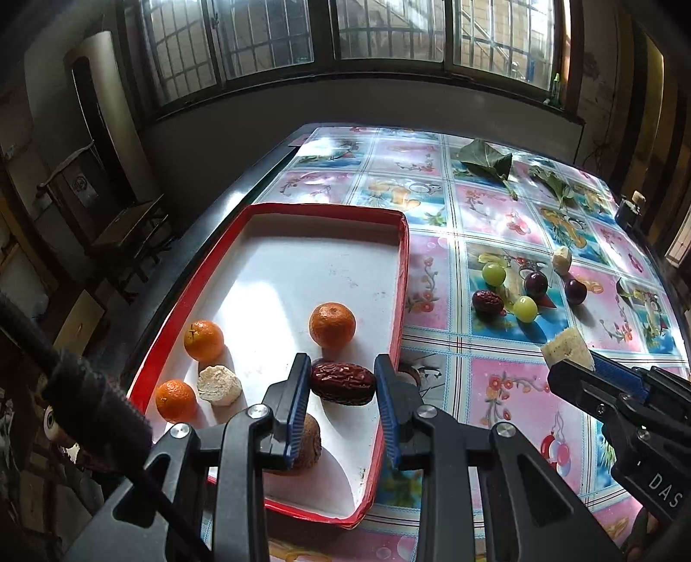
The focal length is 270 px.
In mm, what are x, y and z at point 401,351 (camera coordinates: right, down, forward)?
(49, 48, 213)

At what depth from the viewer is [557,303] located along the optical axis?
22.4 cm

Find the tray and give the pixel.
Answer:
(399, 276)

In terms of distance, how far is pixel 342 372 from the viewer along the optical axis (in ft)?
0.36

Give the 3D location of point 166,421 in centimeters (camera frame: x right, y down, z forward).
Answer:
(-15.4, 11.3, 17.5)

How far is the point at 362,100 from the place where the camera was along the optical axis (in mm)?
1041

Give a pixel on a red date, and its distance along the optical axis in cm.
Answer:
(343, 383), 10.7 cm

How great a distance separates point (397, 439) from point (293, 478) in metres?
0.13

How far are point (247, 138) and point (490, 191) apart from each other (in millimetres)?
1382

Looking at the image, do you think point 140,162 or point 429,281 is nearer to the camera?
point 429,281

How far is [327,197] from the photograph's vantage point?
371mm

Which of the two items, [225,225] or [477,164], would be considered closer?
[225,225]

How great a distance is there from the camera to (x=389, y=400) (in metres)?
0.09

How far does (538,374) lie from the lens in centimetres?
18.2

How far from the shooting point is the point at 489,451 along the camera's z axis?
62 mm

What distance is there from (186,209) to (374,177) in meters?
1.81

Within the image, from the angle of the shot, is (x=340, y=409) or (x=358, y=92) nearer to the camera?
(x=340, y=409)

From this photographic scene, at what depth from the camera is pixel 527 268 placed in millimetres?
257

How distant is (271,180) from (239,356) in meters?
0.33
